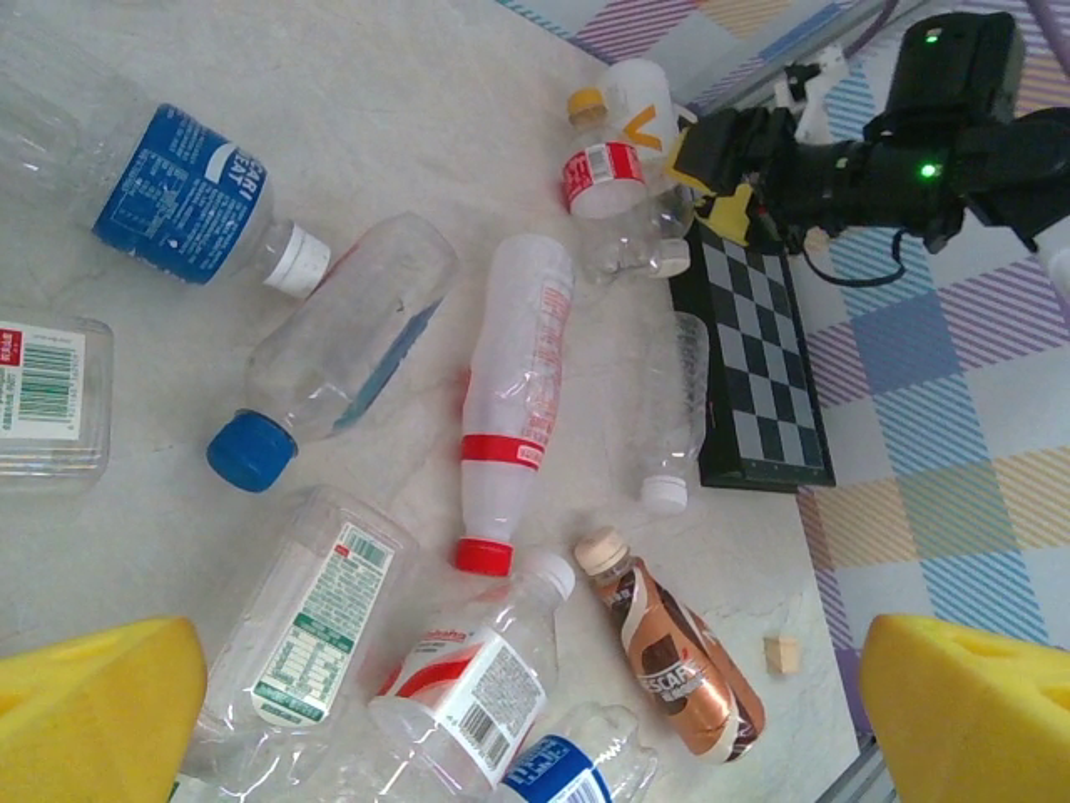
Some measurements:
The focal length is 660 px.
Name the side of the small wooden cube at (779, 654) where the red-capped bottle at (515, 393) is, left or right.
=> left
On a mirror-reversed display of this view, which side of the red-capped bottle at (515, 393) would the brown coffee bottle at (677, 661) show up on, right or left?
=> left
